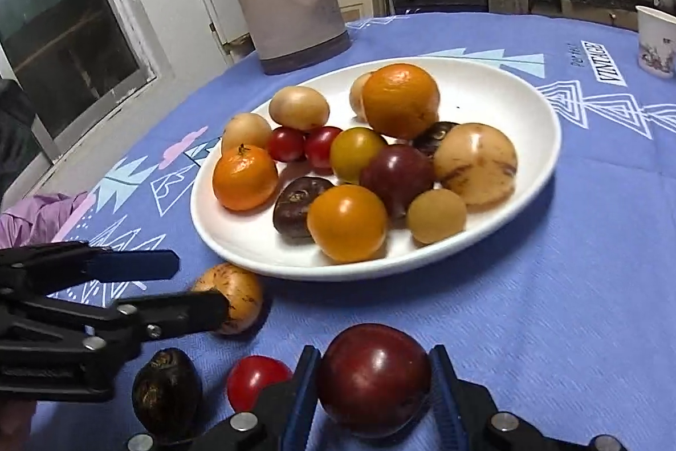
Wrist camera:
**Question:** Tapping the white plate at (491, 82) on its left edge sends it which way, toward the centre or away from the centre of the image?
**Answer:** away from the centre

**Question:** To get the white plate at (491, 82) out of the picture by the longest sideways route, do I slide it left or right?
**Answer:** left

